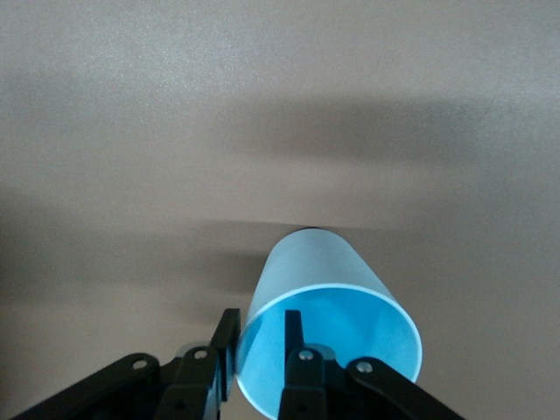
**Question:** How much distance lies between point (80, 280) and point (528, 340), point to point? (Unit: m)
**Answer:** approximately 0.308 m

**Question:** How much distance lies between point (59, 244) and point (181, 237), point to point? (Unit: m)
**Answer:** approximately 0.079 m

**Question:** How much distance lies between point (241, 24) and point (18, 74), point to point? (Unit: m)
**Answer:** approximately 0.123 m

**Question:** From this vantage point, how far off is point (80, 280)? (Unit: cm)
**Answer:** approximately 22.2 cm

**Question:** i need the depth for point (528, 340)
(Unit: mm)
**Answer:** approximately 233 mm

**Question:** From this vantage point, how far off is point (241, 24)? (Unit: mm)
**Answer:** approximately 172 mm

